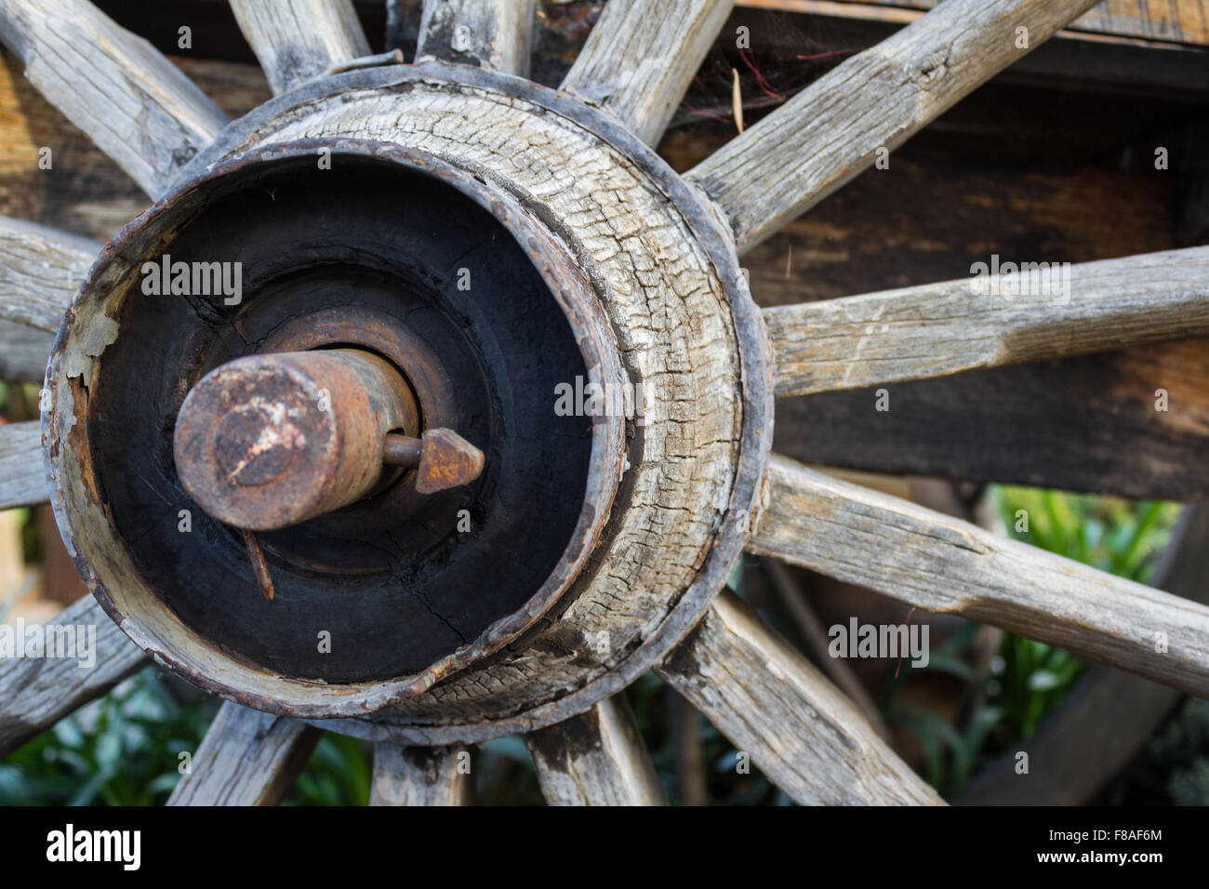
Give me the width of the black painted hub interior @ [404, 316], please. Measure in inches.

I'd say 7.6 in.

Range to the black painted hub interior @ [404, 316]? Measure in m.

Somewhere near 0.554 m.

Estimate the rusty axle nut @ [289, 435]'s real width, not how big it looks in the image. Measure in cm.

I'd say 5.7 cm.

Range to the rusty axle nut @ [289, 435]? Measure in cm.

Looks like 48.5 cm.

